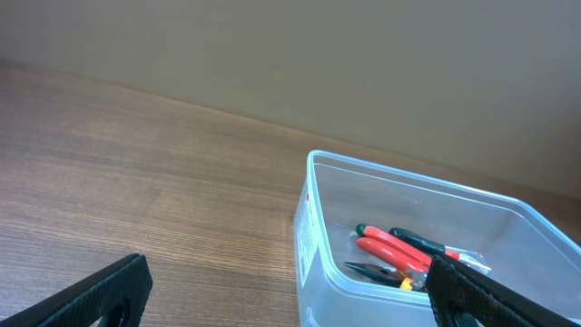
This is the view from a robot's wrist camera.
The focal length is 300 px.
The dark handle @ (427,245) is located 12.8 inches from the end effector's fingertips.
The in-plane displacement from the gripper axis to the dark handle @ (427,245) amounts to 6.7 inches right and 7.1 inches down.
